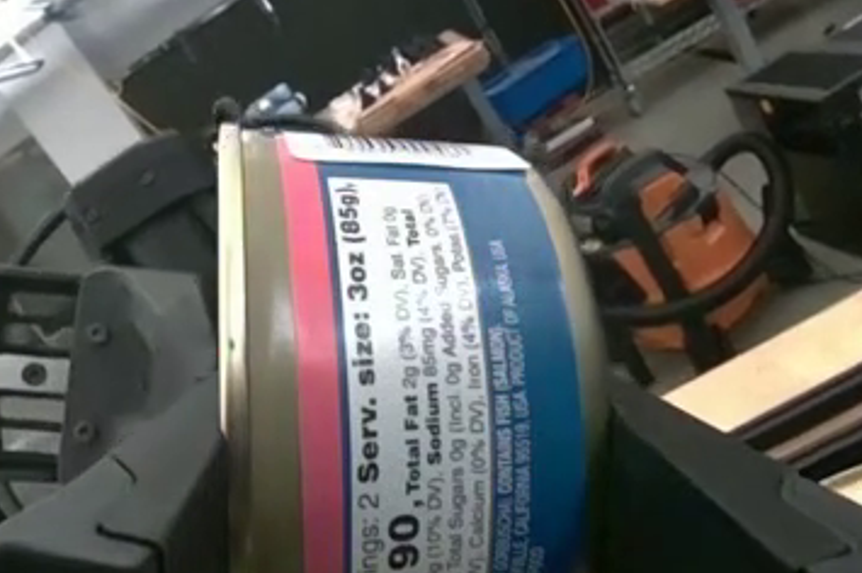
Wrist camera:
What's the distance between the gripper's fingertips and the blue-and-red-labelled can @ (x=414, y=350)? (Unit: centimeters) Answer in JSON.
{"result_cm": 2.7}
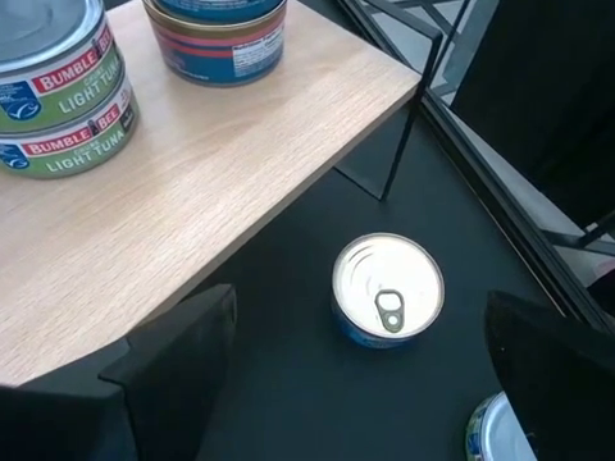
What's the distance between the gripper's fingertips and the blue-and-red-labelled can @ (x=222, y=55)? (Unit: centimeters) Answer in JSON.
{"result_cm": 18.5}
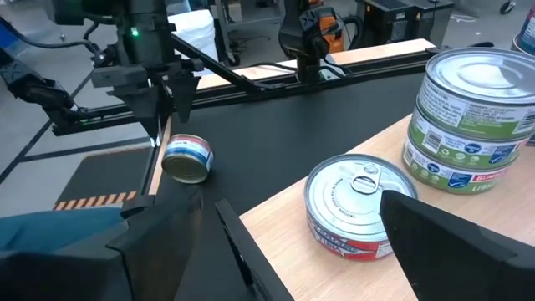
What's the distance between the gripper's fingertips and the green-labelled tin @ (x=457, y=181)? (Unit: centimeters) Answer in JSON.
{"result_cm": 18.8}
